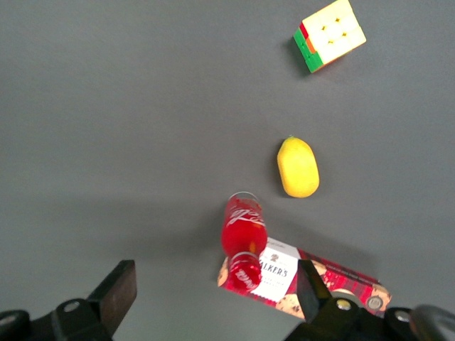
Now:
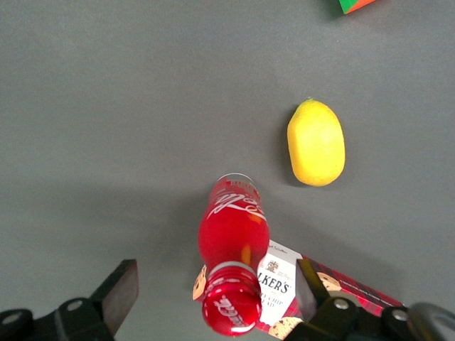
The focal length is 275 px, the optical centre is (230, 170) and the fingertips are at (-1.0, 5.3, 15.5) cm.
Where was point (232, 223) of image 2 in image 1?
[242, 230]
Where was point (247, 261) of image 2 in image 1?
[253, 251]
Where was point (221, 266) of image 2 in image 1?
[238, 255]
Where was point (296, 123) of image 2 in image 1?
[282, 155]
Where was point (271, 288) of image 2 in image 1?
[275, 274]
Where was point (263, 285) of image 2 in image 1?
[268, 271]
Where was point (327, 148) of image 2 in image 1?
[305, 171]
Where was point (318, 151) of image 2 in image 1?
[298, 174]
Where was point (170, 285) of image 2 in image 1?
[200, 277]
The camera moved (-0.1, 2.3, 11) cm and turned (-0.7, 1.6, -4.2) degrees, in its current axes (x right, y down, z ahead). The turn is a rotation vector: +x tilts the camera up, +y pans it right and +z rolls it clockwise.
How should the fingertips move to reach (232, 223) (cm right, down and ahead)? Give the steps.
Same point in image 1: (242, 230)
Lens distortion: small
Without the rotation = (242, 230) rotated by (0.7, -1.6, 4.2) degrees = (230, 227)
Parallax in y = 227 - 223 = 4 px, too small to triangulate
Depth ≈ 17.1 cm
Right of the camera = (x - centre x) · depth / focal length = (232 - 230) · 17.1 / 275 = 0.1 cm
Down from the camera = (y - centre y) · depth / focal length = (223 - 170) · 17.1 / 275 = 3.3 cm
Offset = (right, down, depth) - fingertips = (0.1, 3.3, 17.1) - (-1.0, 5.3, 15.5) = (1.1, -2.0, 1.6) cm
Between the fingers? no
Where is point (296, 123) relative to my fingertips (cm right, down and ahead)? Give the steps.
Same point in image 1: (282, 155)
Lens distortion: small
Without the rotation = (282, 155) rotated by (0.7, -1.6, 4.2) degrees = (275, 155)
Parallax in y = 155 - 123 = 32 px
Pixels from centre = 155 - 170 = -15 px
Depth = (focal length · move down - pixels from centre · move ahead) / parallax = (275 · 2.3 - (-15) · 11) / 32 = (632.5 - (-165)) / 32 = 797.5 / 32 = 24.9 cm
Right of the camera = (x - centre x) · depth / focal length = (296 - 230) · 24.9 / 275 = 6.0 cm
Down from the camera = (y - centre y) · depth / focal length = (123 - 170) · 24.9 / 275 = -4.3 cm
Offset = (right, down, depth) - fingertips = (6.0, -4.3, 24.9) - (-1.0, 5.3, 15.5) = (7.0, -9.6, 9.4) cm
Between the fingers? no
